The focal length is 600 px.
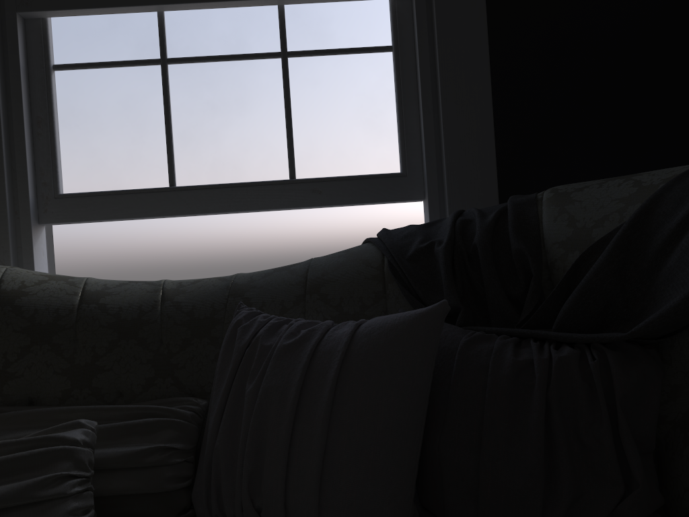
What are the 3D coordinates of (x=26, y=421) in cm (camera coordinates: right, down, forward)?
(-71, 34, 133)

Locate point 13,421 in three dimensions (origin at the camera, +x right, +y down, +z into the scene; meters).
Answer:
(-0.74, 0.34, 1.33)

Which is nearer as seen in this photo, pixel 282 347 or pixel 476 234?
pixel 282 347

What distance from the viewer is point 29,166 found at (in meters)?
2.05

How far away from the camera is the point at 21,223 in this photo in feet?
6.67

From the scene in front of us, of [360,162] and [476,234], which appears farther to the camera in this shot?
[360,162]

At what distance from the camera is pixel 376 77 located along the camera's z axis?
7.05 ft

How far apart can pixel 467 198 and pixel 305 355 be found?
1.09 meters

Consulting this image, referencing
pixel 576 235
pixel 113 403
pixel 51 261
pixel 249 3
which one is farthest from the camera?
pixel 51 261

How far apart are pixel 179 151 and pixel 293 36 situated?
58 centimetres

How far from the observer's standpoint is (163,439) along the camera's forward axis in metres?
1.29

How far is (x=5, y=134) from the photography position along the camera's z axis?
202 centimetres

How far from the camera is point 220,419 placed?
1.24m

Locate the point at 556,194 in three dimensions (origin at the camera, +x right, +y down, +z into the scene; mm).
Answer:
(512, -184, 1438)

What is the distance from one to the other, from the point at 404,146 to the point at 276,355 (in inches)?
45.9

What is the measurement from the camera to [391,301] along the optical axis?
1472 mm

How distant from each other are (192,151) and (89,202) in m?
0.40

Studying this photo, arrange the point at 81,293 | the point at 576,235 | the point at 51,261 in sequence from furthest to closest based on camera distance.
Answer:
1. the point at 51,261
2. the point at 81,293
3. the point at 576,235

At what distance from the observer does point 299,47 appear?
2139 mm

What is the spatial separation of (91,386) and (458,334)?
881 mm

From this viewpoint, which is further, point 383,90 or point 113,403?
point 383,90

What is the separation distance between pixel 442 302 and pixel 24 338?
102cm

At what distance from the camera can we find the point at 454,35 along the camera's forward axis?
6.71 ft
